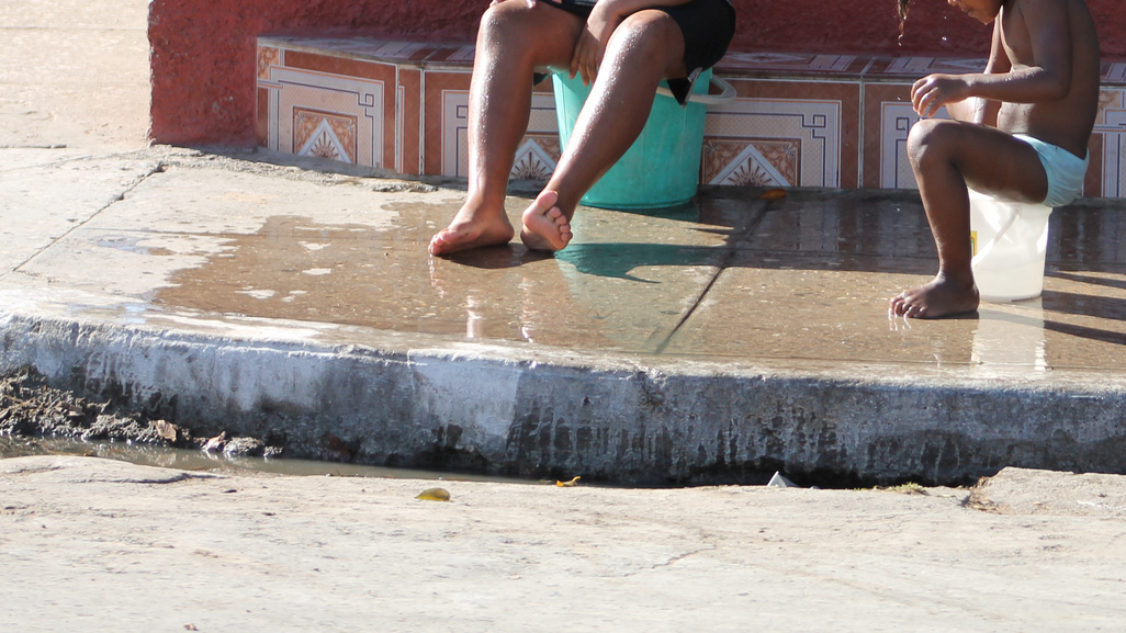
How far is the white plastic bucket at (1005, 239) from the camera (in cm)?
842.2
